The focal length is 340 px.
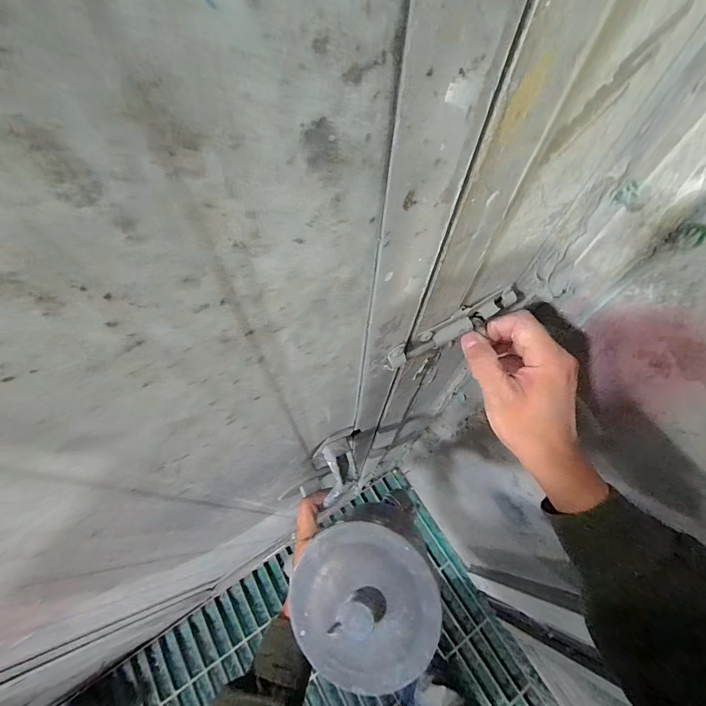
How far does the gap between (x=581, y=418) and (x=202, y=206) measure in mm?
431

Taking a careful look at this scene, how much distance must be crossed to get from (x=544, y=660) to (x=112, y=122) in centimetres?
141.0

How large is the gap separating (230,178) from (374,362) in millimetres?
173

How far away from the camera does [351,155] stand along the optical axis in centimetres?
9.4

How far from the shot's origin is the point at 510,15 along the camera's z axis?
0.286ft

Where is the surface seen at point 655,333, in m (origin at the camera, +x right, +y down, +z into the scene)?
(0.242, -0.016, 0.270)

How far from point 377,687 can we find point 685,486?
1.050ft

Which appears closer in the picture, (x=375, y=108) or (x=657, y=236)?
(x=375, y=108)

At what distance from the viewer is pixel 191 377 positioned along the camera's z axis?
0.453 ft

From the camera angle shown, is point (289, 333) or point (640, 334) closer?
point (289, 333)

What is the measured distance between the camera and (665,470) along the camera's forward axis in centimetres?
32.1

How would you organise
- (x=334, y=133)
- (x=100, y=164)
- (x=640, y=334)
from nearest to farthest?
(x=100, y=164), (x=334, y=133), (x=640, y=334)

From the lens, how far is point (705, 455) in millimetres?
282

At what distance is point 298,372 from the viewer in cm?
19.2

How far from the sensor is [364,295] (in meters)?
0.161

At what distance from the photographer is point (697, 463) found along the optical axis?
291 mm

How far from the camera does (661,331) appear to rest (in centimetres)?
26.5

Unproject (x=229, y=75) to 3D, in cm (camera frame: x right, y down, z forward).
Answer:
(-2.4, -5.4, 6.6)

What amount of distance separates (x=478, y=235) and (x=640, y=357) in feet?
0.736

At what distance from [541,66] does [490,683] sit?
4.630 feet

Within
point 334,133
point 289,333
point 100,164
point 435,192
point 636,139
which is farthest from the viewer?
point 636,139

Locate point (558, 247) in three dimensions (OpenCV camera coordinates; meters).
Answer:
(0.154, -0.079, 0.253)

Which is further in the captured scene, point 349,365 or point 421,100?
point 349,365
